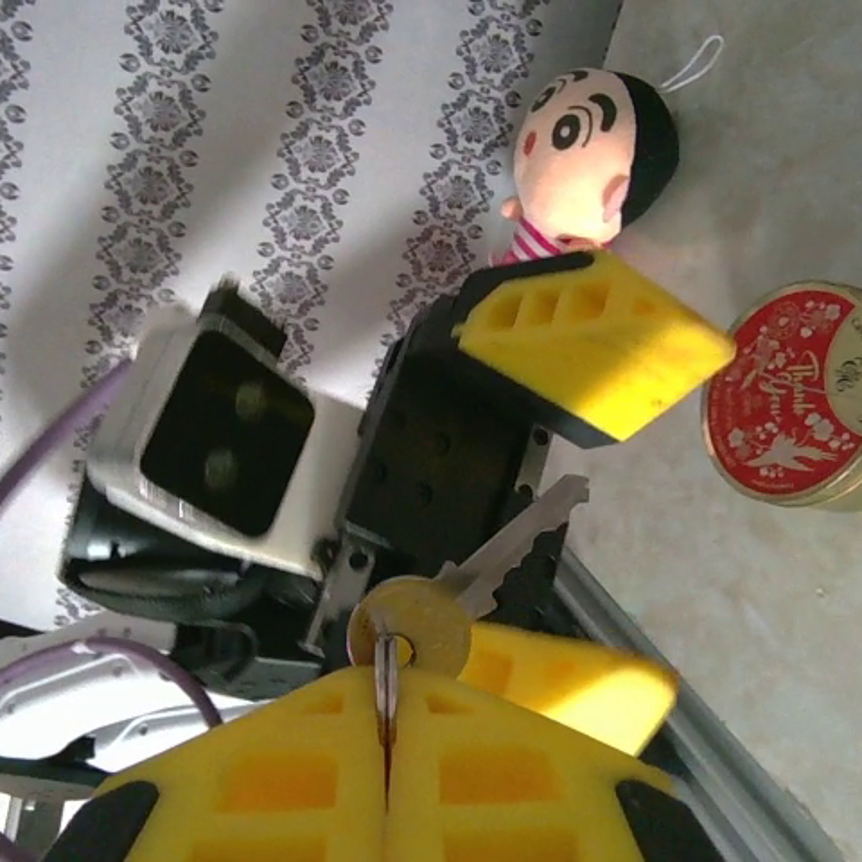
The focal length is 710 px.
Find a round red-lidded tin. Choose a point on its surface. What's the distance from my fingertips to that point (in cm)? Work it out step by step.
Where the fingertips would meet: at (380, 705), depth ≈ 9.3 cm
Round red-lidded tin: at (828, 412), depth ≈ 28.5 cm
Forward = object depth - fingertip depth = 28.5 - 9.3 = 19.2 cm
Right of the fingertips ≈ 18.4 cm
Down from the fingertips ≈ -4.6 cm
Straight-line distance = √(forward² + right² + down²) = √(19.2² + 18.4² + (-4.6)²) = 27.0 cm
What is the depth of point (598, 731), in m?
0.124
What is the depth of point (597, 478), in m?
0.496
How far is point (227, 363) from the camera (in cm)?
16.9
